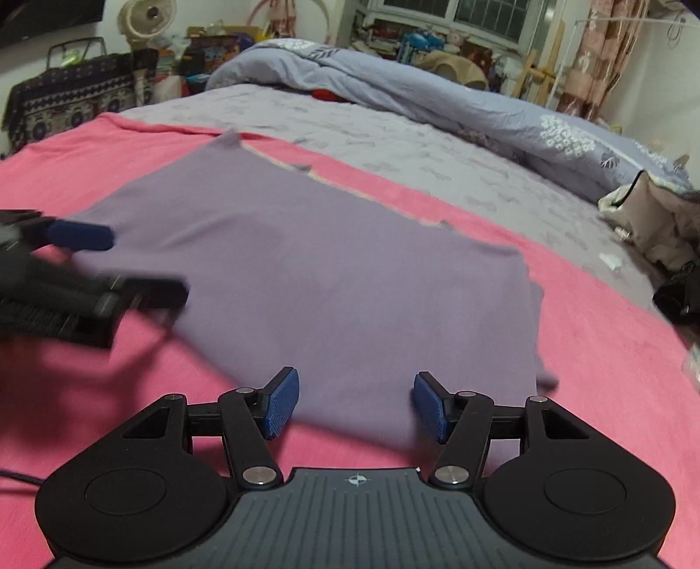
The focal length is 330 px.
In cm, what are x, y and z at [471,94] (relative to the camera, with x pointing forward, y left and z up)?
(73.6, -31.8, 58.1)

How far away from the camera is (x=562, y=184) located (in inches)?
29.44

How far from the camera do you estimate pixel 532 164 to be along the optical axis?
2.501ft

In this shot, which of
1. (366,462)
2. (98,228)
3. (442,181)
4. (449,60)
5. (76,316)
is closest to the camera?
(76,316)

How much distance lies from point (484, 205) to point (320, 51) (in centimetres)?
74.7

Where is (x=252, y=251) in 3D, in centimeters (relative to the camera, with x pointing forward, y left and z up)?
(21.0, 7.0, 3.5)

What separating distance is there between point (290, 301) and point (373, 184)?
0.253 metres

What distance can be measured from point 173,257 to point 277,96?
73.8 centimetres

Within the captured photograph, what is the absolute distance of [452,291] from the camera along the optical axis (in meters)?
0.225

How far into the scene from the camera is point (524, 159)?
76.7cm

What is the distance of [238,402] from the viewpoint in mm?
86

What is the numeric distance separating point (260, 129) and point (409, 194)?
28.8 cm

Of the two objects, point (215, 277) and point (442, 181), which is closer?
point (215, 277)

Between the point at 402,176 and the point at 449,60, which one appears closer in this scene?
the point at 402,176

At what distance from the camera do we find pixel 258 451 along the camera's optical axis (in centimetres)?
6.4

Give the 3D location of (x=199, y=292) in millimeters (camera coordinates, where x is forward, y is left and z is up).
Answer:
(179, 93, 7)

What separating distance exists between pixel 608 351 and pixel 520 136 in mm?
704

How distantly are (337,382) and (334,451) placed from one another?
0.036 metres

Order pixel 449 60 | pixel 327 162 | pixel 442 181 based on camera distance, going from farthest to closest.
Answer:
1. pixel 449 60
2. pixel 442 181
3. pixel 327 162

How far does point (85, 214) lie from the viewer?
19.8 centimetres

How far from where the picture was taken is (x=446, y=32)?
1984 mm

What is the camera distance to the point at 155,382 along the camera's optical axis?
0.134 m
